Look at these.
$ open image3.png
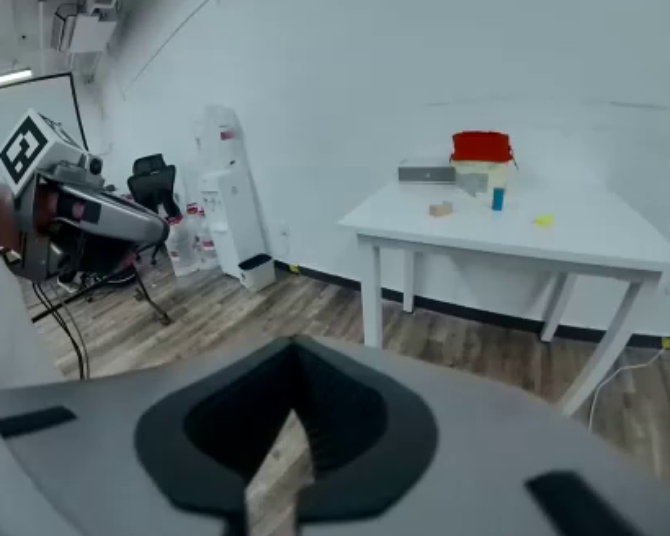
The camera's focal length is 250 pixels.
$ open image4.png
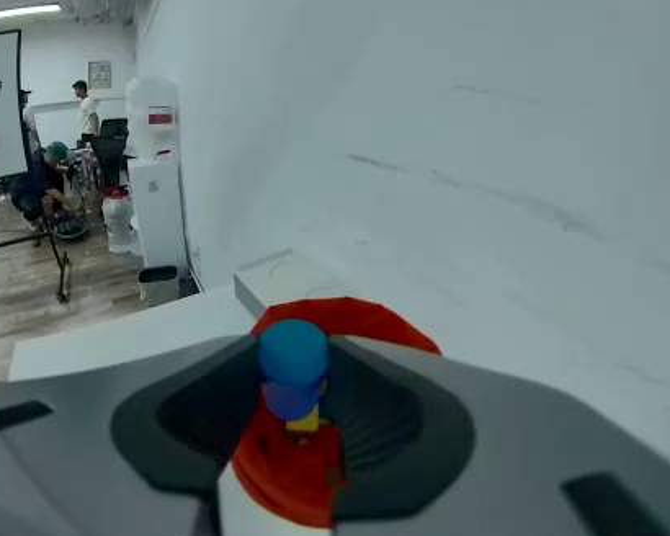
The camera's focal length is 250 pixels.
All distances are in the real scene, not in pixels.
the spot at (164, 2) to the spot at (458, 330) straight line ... 229 cm.
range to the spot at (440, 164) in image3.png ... 86 cm.
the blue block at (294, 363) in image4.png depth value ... 11 cm.
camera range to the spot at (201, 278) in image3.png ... 180 cm.
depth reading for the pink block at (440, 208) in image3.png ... 62 cm.
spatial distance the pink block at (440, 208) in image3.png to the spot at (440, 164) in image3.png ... 35 cm.
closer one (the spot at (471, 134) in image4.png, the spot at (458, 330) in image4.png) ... The spot at (471, 134) in image4.png.
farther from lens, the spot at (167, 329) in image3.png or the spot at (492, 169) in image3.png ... The spot at (167, 329) in image3.png.
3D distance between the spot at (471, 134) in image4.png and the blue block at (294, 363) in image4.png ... 27 cm.
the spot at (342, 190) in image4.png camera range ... 38 cm.
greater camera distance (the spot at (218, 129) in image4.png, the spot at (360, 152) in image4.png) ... The spot at (218, 129) in image4.png.
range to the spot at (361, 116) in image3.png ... 99 cm.
